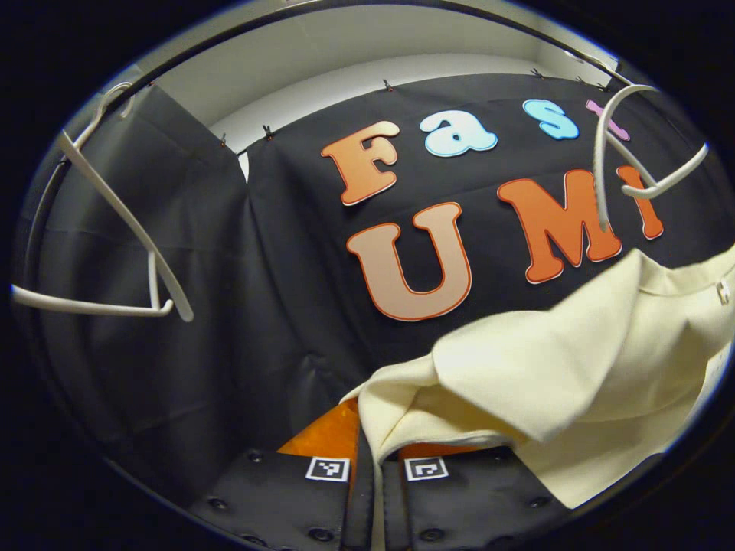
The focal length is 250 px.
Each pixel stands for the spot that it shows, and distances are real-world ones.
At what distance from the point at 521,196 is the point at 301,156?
734 millimetres

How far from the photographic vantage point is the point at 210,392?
379mm

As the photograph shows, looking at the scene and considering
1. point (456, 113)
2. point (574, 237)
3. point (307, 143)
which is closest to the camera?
point (574, 237)

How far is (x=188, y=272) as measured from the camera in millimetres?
461

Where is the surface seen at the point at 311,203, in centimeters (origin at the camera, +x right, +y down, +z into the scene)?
(-18.4, -26.3, 74.8)

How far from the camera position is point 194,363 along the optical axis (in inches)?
15.14

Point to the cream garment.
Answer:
(577, 375)

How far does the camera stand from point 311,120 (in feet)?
2.62

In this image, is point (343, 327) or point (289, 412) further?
point (343, 327)

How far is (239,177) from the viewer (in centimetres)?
80.1

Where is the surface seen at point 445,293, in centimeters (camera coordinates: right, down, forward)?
(18.8, 5.0, 57.0)

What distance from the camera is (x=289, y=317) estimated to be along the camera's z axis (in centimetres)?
68.5

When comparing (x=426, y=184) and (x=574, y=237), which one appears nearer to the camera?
(x=574, y=237)

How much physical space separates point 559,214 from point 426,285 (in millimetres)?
410

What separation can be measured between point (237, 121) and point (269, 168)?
109.3 cm

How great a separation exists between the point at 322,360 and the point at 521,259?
1.996ft

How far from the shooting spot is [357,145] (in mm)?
695

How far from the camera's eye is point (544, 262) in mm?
474
